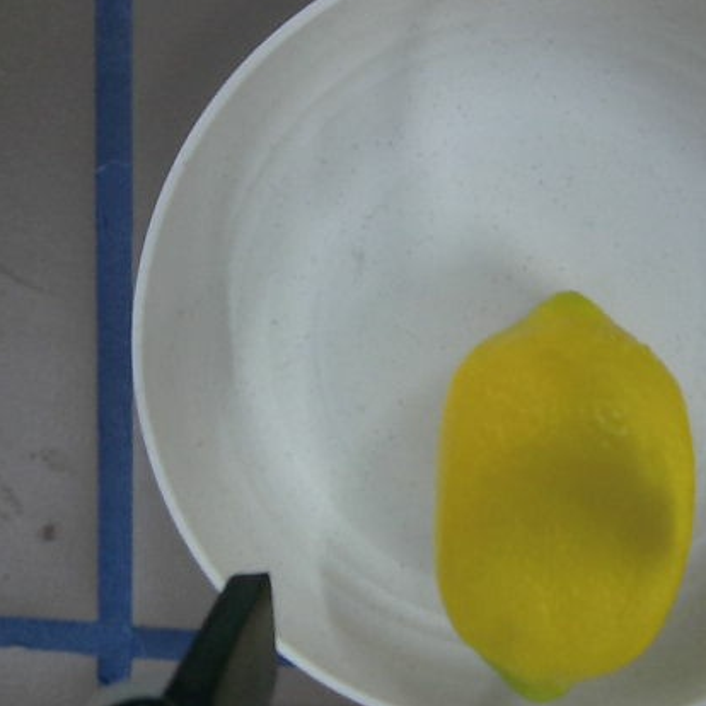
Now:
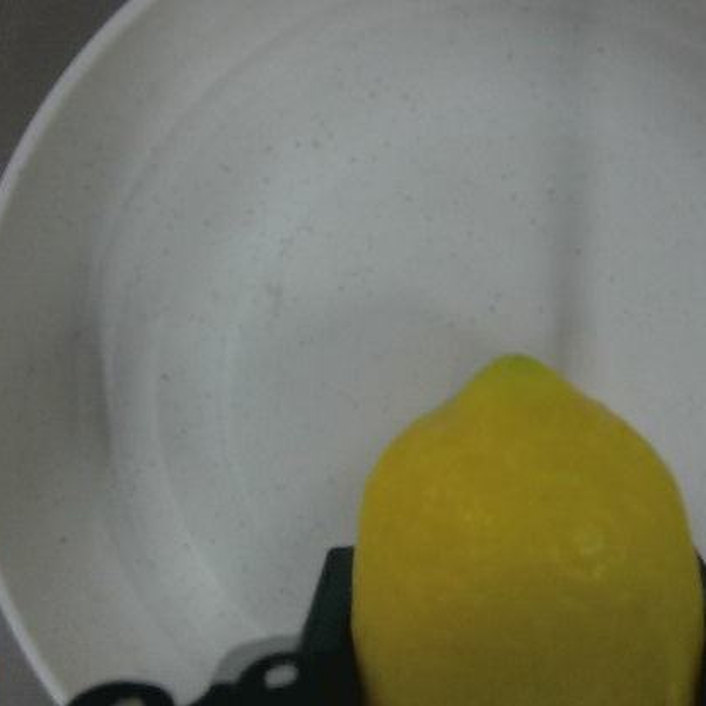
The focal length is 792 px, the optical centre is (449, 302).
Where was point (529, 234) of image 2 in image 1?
[553, 211]
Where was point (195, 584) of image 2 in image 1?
[295, 483]
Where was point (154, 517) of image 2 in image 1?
[265, 430]
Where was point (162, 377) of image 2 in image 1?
[272, 322]
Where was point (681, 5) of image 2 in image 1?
[666, 38]
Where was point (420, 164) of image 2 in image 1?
[469, 158]
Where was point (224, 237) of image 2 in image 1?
[320, 214]
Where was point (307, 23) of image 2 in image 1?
[388, 52]
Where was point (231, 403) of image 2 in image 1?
[323, 342]
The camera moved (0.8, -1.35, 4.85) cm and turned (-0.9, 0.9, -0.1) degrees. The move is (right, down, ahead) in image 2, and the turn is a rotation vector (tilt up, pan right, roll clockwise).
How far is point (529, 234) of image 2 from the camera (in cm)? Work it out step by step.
Same point in image 1: (553, 211)
Lens distortion: small
Corrected for the turn = (553, 211) rotated by (0.9, -0.9, 0.1) degrees = (541, 199)
Disparity in y = 199 - 234 = -35 px
Pixels from centre = 199 - 302 = -103 px
Depth = (focal length * move down - pixels from centre * move ahead) / disparity = (792 * (-1.35) - (-103) * 4.85) / (-35) = (-1069.2 - (-499.55)) / (-35) = -569.65 / (-35) = 16.3 cm
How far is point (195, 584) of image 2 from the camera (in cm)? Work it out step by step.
Same point in image 1: (295, 483)
Lens distortion: small
Corrected for the turn = (295, 483) rotated by (0.9, -0.9, 0.1) degrees = (282, 470)
Disparity in y = 470 - 584 = -114 px
Pixels from centre = 470 - 302 = 168 px
Depth = (focal length * move down - pixels from centre * move ahead) / disparity = (792 * (-1.35) - 168 * 4.85) / (-114) = (-1069.2 - 814.8) / (-114) = -1884 / (-114) = 16.5 cm
